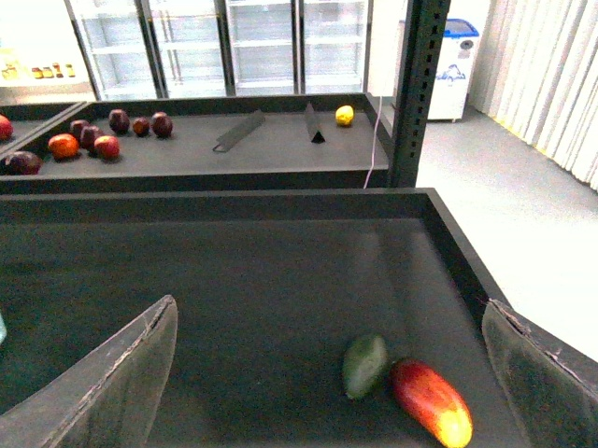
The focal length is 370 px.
how wide the dark green oval fruit at x=366, y=357 is?
A. 4 cm B. 6 cm
Answer: B
how wide the round red apple at x=106, y=145 is?
A. 17 cm B. 8 cm
Answer: B
What's the range from the camera to the round red apple at x=106, y=145?
A. 250 cm B. 361 cm C. 120 cm D. 174 cm
Answer: C
how far the round red apple at x=106, y=145 from the elongated red fruit at x=424, y=394
A. 216 cm B. 118 cm
Answer: B
